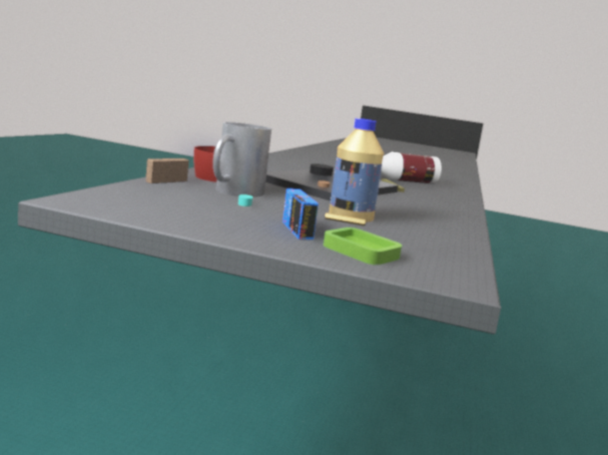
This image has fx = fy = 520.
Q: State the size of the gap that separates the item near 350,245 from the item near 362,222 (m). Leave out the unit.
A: 0.077
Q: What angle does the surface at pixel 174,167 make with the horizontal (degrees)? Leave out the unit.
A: 90
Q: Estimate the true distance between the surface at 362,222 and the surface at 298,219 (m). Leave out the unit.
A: 0.128
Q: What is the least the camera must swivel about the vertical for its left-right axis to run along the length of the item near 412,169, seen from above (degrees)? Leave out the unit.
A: 12
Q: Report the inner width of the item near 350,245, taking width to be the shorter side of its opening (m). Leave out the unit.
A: 0.043
